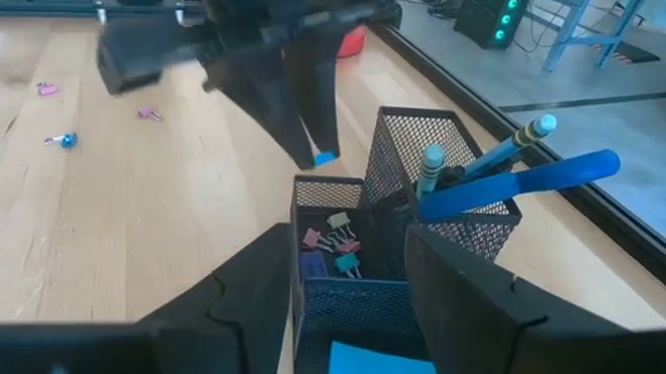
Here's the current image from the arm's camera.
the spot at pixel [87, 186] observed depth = 0.313m
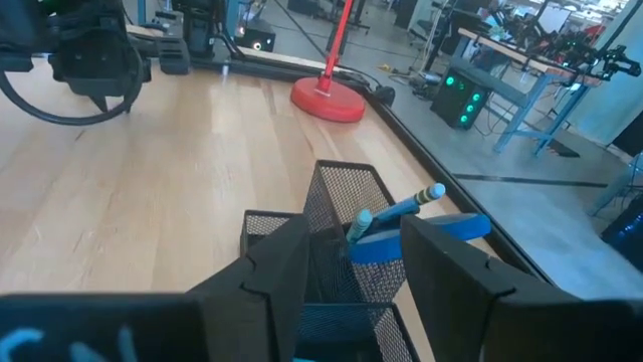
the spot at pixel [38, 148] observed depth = 0.335m
